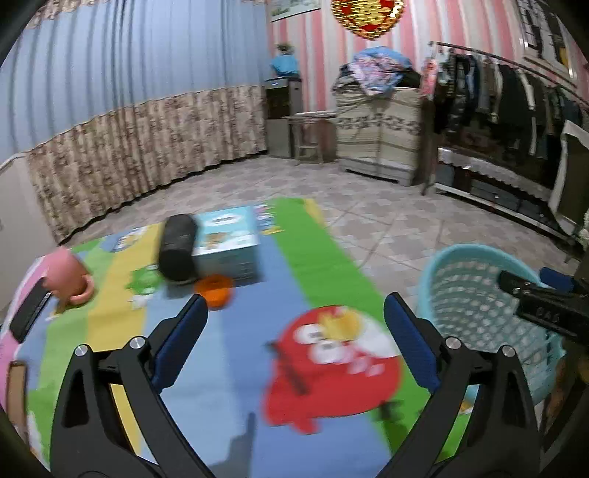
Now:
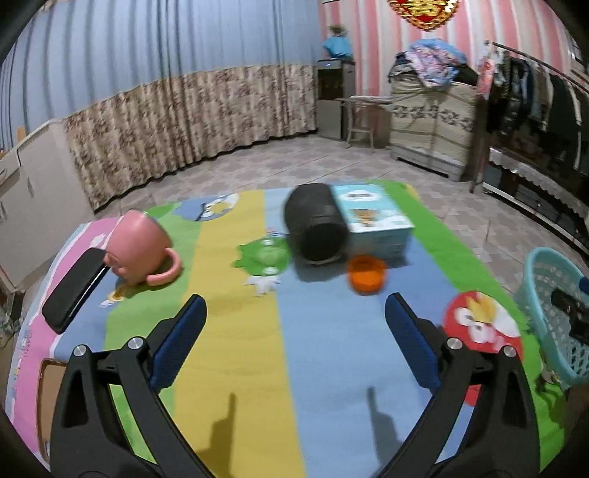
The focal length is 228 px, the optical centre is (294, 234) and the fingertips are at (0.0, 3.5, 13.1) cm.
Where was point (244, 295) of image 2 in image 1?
[126, 310]
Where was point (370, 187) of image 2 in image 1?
[242, 209]
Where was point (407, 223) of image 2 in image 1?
[250, 242]
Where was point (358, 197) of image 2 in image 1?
[222, 221]
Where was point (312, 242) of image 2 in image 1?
[164, 266]
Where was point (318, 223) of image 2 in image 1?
[164, 250]
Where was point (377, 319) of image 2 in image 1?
[214, 332]
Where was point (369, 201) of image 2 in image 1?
[229, 224]
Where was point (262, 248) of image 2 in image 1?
[146, 272]
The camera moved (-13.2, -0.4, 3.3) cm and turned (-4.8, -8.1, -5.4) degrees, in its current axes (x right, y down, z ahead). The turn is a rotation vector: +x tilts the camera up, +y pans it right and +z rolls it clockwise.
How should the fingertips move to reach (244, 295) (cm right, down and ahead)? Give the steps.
Match in image 1: (126, 310)
Lens distortion: too large to triangulate
Estimated depth ≈ 21.5 cm
Right of the camera ≈ -4.9 cm
Down from the camera ≈ 6.0 cm
From the fingertips = (right, down, depth) − fingertips = (-4.9, 6.0, 21.5) − (0.0, 3.5, 13.1) = (-4.9, 2.5, 8.4) cm
Between the fingers? no
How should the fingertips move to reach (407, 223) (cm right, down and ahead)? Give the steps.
Match in image 1: (250, 242)
Lens distortion: too large to triangulate
Estimated depth ≈ 22.4 cm
Right of the camera ≈ 12.2 cm
Down from the camera ≈ -1.1 cm
From the fingertips = (right, down, depth) − fingertips = (12.2, -1.1, 22.4) − (0.0, 3.5, 13.1) = (12.2, -4.6, 9.3) cm
Between the fingers? no
